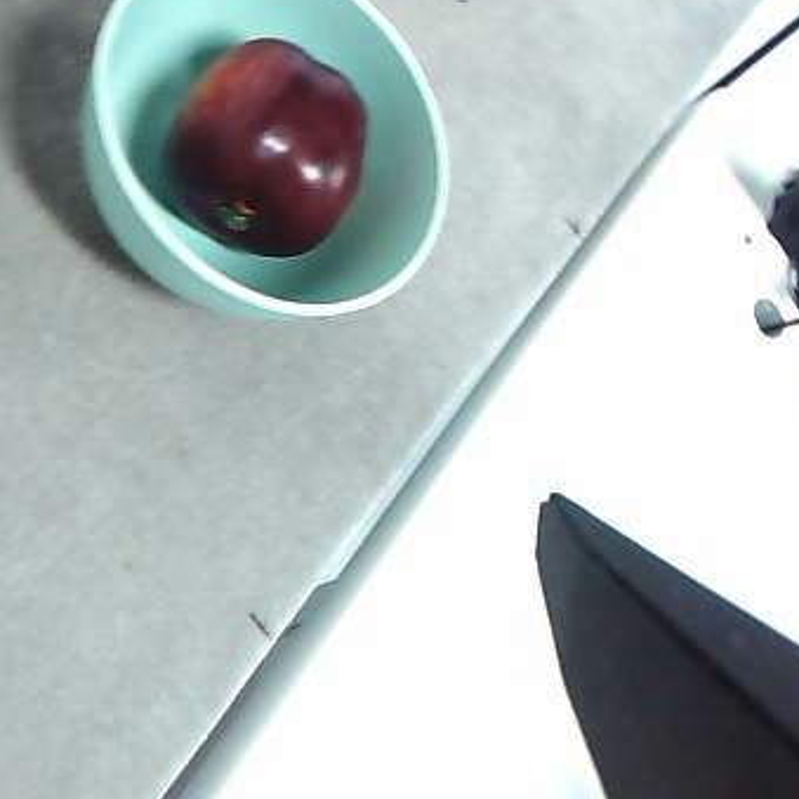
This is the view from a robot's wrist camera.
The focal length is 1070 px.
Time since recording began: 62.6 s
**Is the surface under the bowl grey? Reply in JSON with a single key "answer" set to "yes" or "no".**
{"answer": "yes"}

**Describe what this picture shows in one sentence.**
A dark red apple sits in a mint-green bowl on a grey surface, with a bright white area and a dark pointed gripper part to the right.

**Right or left: which way to slide the gripper toward the bowl @ x=397, y=210?**
Right for the bowl @ x=397, y=210.

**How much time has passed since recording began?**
62.6 s

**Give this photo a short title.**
Red apple in a bowl

